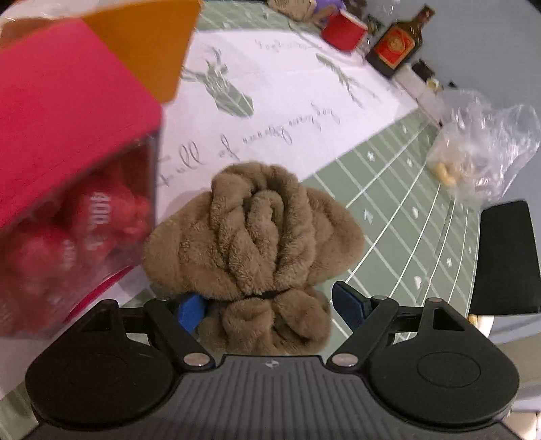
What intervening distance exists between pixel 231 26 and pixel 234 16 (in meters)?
0.067

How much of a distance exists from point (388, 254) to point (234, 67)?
0.295 m

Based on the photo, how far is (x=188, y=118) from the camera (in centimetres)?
21.4

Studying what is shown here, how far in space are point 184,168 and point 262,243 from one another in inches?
4.25

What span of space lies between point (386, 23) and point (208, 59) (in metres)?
0.611

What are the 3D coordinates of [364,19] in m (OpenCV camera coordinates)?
(0.270, -0.606, 0.514)

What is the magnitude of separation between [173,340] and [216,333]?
0.053 m

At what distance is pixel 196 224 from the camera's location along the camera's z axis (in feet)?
0.425

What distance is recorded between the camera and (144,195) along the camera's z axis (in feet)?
0.308

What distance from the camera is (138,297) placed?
142mm

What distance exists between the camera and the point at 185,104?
22.0 cm

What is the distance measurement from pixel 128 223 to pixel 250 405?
8.8 cm

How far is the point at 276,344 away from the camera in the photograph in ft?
0.384

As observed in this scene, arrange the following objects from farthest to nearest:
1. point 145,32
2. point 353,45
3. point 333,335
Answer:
1. point 353,45
2. point 333,335
3. point 145,32

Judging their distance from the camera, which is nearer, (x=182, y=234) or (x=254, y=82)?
(x=182, y=234)

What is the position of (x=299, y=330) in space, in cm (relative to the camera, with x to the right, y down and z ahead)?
(1.4, 5.1, 11.7)

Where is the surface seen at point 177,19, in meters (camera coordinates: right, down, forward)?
(-0.069, -0.151, 0.128)

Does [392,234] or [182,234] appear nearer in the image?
[182,234]

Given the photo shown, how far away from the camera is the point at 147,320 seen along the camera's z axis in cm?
8.6

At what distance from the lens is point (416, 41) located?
1.379 ft

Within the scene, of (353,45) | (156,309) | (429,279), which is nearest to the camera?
(156,309)

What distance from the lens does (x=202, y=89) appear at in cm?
23.7

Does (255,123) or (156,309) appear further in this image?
(255,123)
